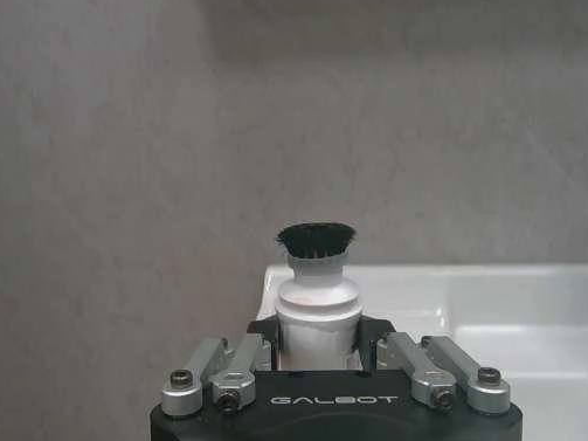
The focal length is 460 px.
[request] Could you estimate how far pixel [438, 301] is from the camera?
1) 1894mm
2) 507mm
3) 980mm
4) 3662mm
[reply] 2)
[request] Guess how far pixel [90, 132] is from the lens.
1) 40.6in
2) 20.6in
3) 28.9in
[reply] 2)
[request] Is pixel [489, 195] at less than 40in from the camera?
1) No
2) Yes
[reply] 2)
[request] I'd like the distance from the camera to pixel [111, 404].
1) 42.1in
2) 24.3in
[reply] 2)
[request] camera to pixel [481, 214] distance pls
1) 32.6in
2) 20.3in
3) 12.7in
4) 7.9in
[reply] 2)
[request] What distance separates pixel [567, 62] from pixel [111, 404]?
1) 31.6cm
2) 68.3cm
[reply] 2)
